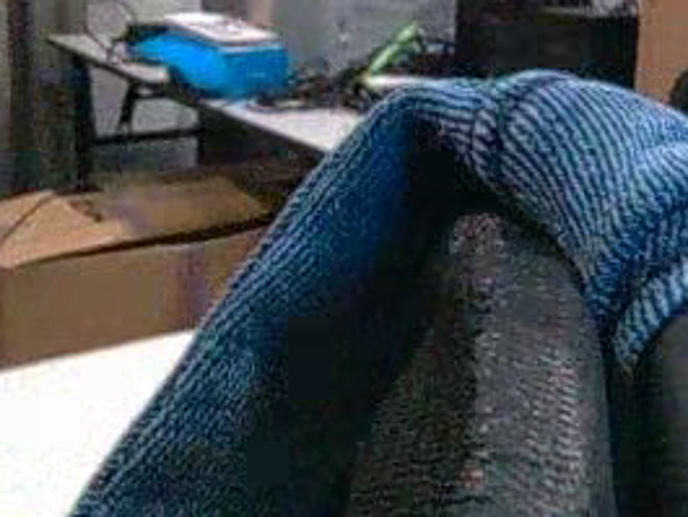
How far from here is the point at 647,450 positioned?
0.067 m

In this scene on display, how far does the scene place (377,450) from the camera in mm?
74

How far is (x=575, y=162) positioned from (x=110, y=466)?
0.165 ft

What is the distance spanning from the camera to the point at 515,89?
0.090m

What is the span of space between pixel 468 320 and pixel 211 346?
0.030 m

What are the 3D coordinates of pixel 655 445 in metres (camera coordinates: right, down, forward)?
(0.020, 0.012, 0.065)

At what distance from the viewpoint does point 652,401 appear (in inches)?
2.67

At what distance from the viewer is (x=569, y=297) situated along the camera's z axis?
76 millimetres

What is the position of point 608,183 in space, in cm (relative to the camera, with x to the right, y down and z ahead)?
(1.9, -0.5, 7.5)

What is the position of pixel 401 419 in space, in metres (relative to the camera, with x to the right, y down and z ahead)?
(0.004, 0.011, 0.073)

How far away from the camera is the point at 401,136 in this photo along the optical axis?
96 mm

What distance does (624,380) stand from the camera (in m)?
0.073

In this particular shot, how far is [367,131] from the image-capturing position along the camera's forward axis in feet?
0.317

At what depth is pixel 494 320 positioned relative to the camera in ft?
0.239
